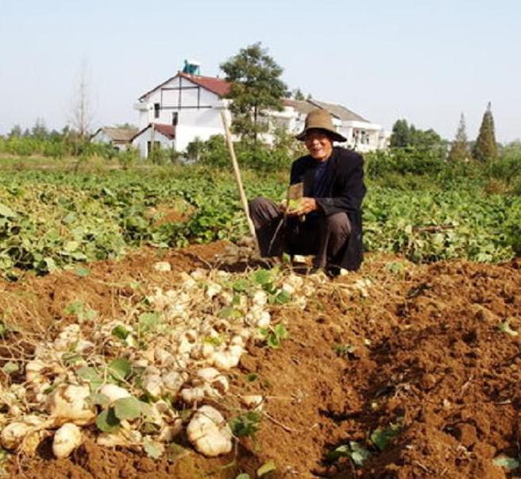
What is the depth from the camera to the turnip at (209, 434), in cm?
251.6
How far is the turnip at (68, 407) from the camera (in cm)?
243.9
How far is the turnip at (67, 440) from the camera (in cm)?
240.5
